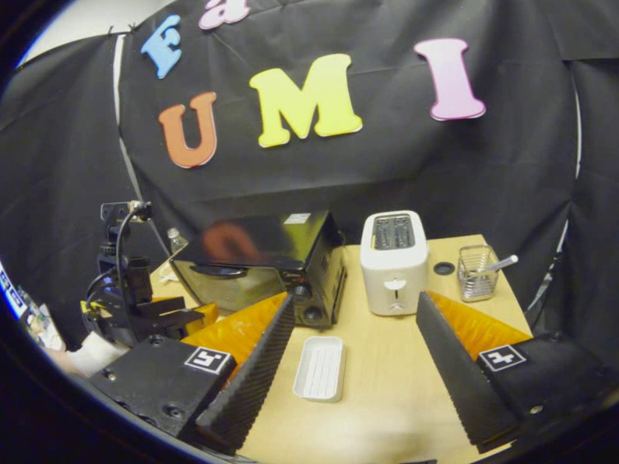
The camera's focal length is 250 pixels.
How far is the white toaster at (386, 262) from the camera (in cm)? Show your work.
Actual span ≈ 11.3 cm
Edges: (360, 262), (426, 262)
Span in the image = 426 − 360 = 66 px
Distance from the camera = focal length × actual span ÷ span in the image = 250 × 11.3 ÷ 66 = 42.8 cm
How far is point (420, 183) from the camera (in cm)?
74.1
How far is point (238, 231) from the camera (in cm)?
54.1
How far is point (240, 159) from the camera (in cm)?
82.3
